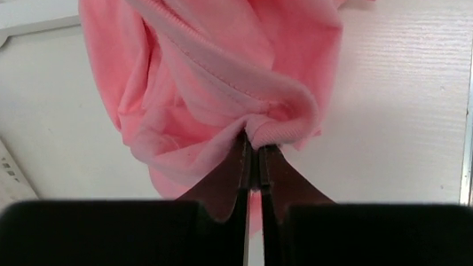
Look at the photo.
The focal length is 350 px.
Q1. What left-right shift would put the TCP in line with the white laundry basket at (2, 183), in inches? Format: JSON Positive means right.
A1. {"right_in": -10.1}

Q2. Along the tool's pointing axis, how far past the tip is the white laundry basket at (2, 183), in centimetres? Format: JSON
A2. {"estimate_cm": 7.0}

